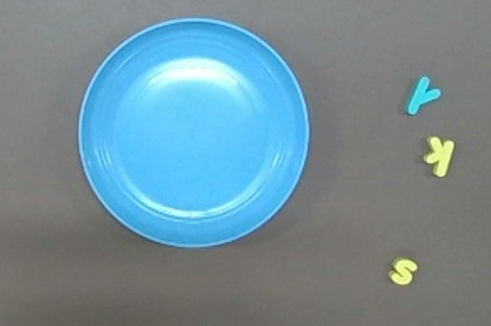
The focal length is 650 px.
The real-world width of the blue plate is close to 7.8 inches.
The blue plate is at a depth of 22.7 inches.
